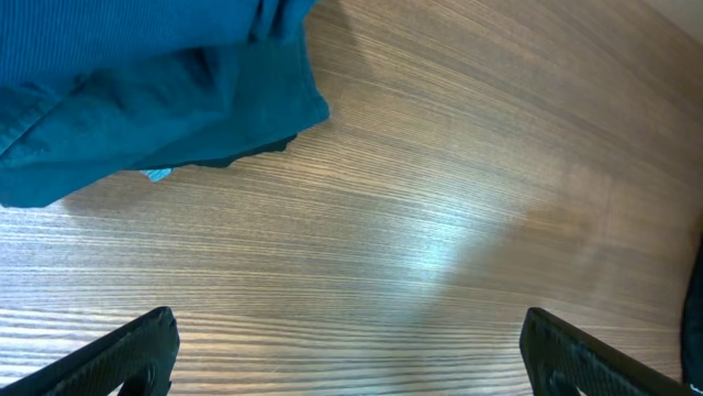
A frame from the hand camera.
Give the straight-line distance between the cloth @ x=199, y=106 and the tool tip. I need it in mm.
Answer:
152 mm
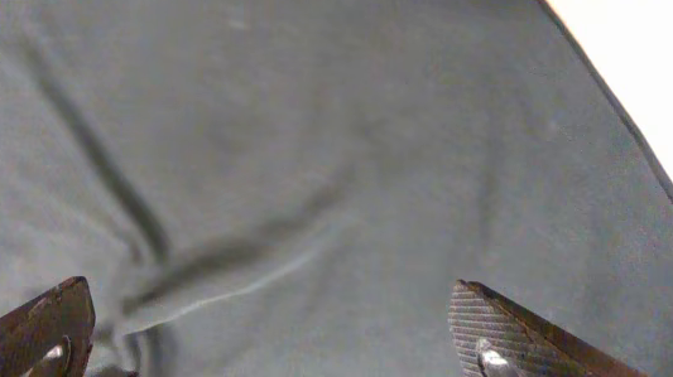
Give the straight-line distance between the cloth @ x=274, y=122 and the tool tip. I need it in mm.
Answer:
131 mm
